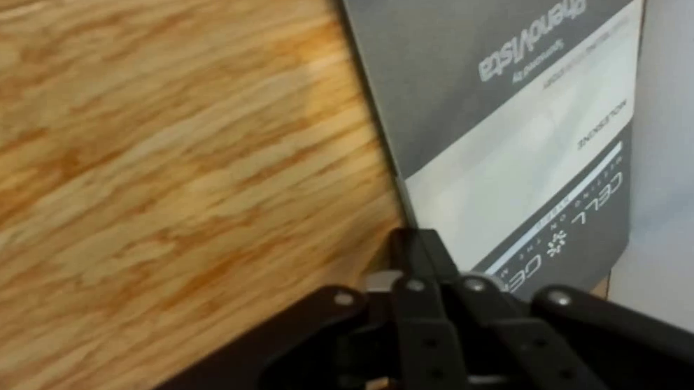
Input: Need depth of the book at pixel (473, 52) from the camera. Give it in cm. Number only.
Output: 16
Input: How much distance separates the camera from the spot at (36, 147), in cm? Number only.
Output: 9
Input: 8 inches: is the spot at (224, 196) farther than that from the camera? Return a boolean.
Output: False
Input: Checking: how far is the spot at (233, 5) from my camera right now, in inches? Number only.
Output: 4
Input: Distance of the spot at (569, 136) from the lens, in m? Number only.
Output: 0.22
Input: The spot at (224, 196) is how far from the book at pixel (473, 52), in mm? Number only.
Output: 91
